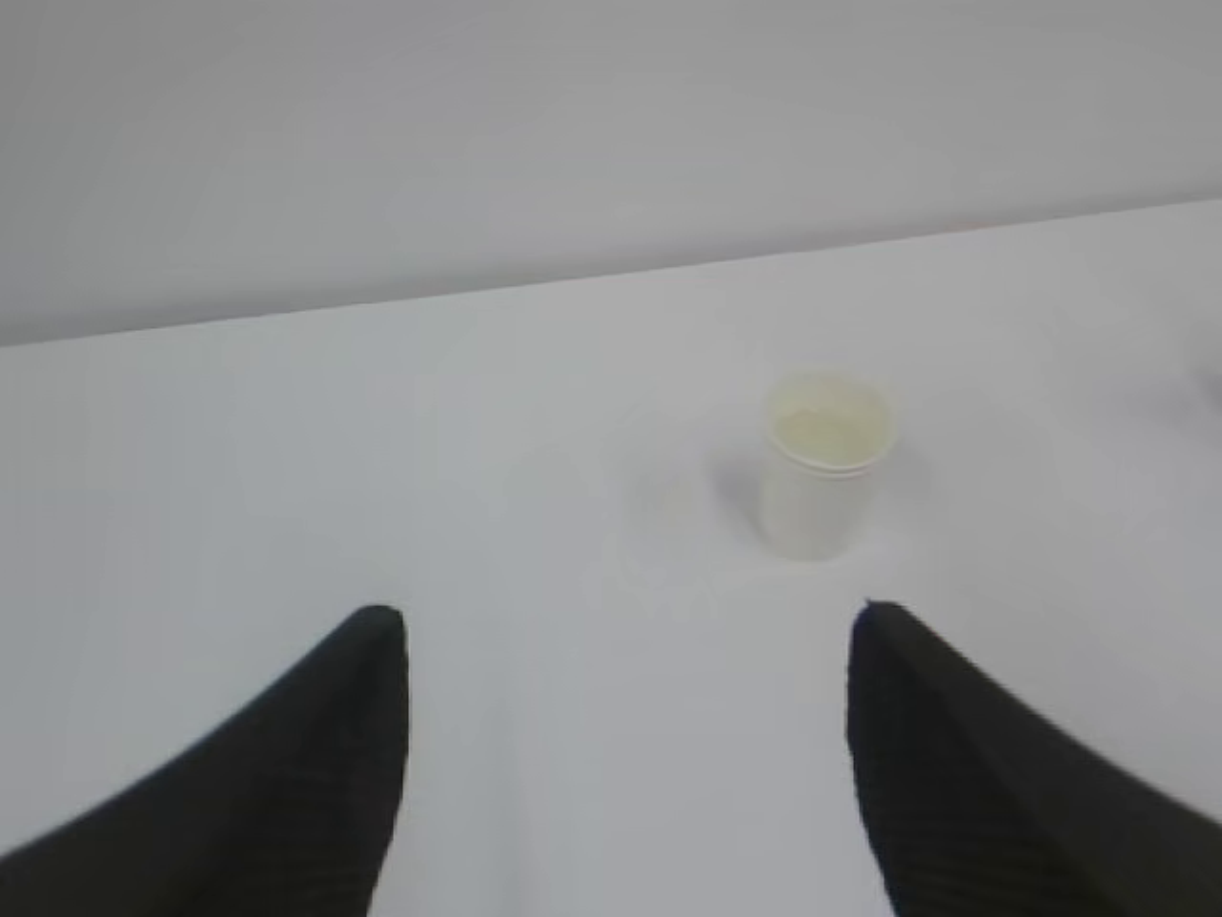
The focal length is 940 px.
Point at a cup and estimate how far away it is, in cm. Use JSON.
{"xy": [829, 421], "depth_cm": 48.5}
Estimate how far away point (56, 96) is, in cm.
59.0
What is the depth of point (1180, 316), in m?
0.671
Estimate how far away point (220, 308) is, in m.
0.710
